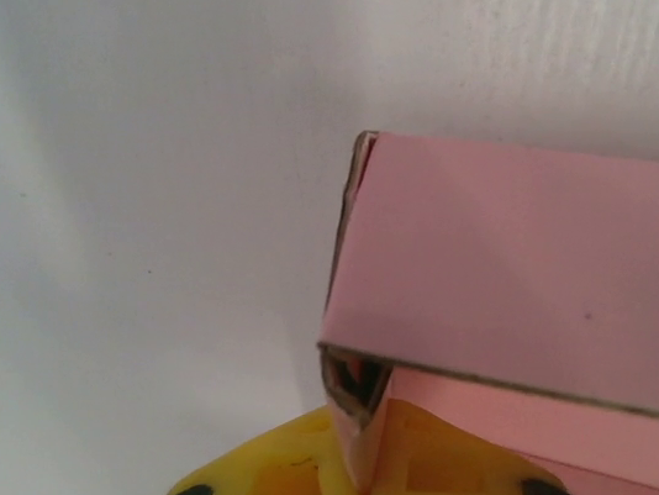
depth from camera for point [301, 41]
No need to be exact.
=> 9 centimeters.
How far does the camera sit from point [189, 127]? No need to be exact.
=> 11 centimeters.
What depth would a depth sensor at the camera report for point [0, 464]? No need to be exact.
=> 26 centimeters.
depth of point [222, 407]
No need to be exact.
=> 16 centimeters.
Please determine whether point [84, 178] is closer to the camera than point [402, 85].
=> No.
